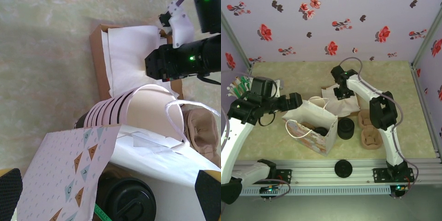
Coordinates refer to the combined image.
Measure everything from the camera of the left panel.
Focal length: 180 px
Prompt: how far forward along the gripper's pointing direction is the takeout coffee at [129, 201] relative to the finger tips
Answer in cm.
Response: 9.4 cm

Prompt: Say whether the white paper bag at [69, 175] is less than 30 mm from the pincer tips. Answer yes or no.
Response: no

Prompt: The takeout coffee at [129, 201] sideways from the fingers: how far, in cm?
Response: 3.2 cm to the right

